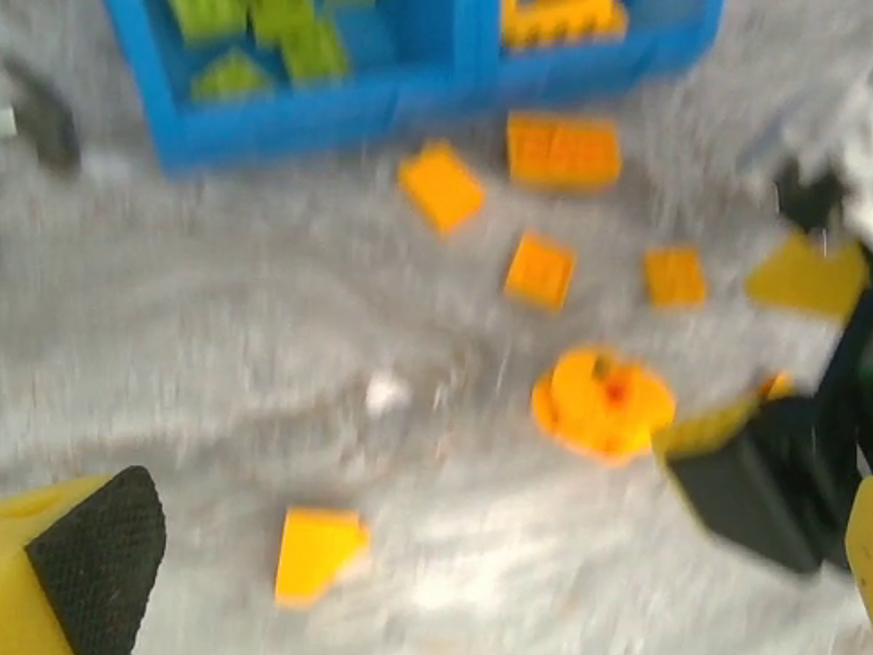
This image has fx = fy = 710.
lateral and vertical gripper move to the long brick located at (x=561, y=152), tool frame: Right by 0.036 meters, down by 0.049 meters
